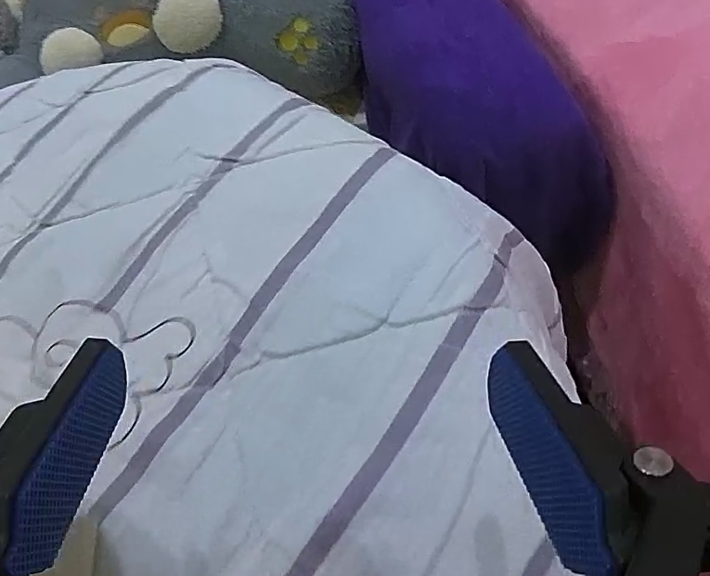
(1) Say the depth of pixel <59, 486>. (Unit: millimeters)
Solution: about 81 mm
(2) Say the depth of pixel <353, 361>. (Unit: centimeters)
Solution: about 19.2 cm
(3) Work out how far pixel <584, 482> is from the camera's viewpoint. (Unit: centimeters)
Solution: about 7.9 cm
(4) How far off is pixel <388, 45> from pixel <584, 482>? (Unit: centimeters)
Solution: about 52.3 cm
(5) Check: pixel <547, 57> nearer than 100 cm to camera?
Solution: yes
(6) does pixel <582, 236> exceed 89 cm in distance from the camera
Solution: no
